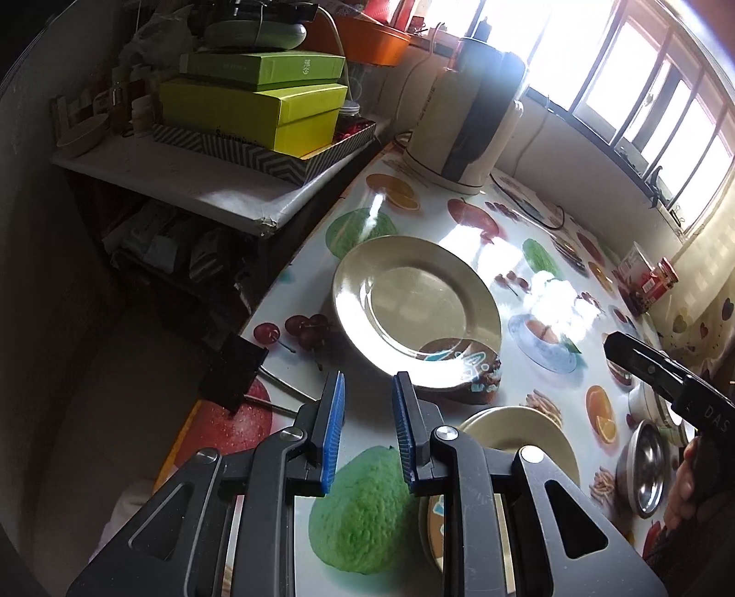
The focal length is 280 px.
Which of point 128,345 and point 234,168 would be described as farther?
point 128,345

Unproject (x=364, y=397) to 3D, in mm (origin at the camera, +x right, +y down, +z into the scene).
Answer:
(0, 61, 189)

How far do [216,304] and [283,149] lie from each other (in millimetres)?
340

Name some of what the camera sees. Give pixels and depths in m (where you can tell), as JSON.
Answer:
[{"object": "steel bowl", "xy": [643, 469]}, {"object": "black binder clip", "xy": [234, 372], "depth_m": 0.173}]

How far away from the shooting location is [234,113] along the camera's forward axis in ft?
0.842

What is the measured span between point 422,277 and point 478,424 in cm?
13.8

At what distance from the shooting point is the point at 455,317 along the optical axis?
0.238 metres

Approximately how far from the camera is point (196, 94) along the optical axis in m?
0.250

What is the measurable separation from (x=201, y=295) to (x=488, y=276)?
0.513 metres

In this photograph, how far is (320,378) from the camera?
0.189 metres

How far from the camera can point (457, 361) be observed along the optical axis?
205 millimetres

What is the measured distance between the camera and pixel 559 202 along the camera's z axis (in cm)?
56.0

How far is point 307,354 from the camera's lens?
0.643 ft

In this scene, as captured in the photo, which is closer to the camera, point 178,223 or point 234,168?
point 234,168

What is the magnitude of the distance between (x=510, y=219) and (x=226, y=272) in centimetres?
52.2

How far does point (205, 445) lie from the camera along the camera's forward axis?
0.141 m

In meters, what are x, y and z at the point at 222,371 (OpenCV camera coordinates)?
(-0.097, 0.043, 0.171)

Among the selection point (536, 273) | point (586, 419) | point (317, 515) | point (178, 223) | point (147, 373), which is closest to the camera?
point (317, 515)
